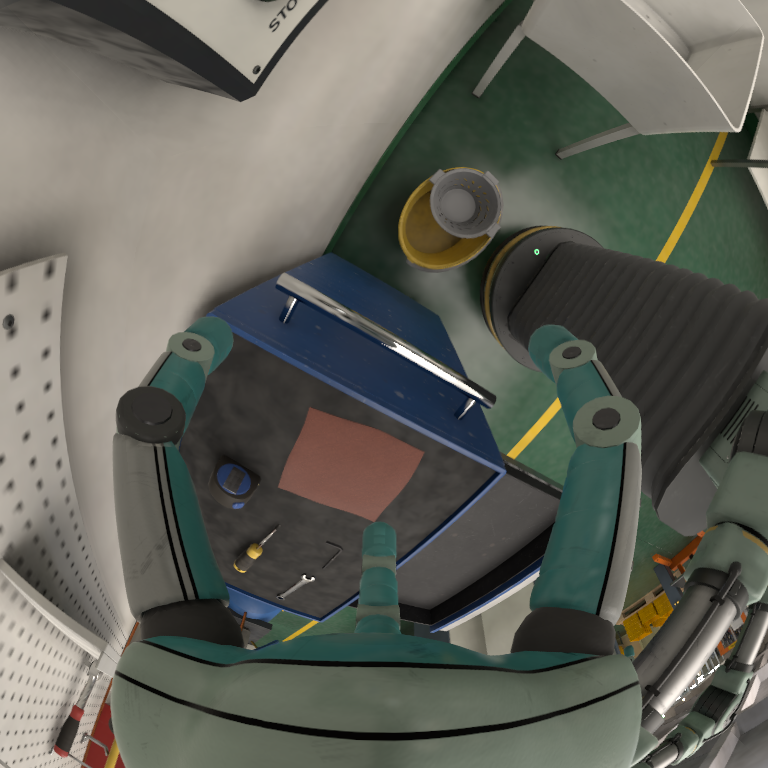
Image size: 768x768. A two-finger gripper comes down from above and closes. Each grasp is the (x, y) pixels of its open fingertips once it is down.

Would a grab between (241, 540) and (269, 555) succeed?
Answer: Yes

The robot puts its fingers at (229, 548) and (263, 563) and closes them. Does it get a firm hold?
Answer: Yes

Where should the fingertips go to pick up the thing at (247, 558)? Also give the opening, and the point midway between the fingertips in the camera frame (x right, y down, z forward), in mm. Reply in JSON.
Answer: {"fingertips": [[239, 540], [270, 556]], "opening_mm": 69, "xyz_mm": [-255, 326, 568]}

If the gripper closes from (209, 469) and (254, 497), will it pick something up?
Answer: Yes

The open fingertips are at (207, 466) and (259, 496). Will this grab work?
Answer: Yes

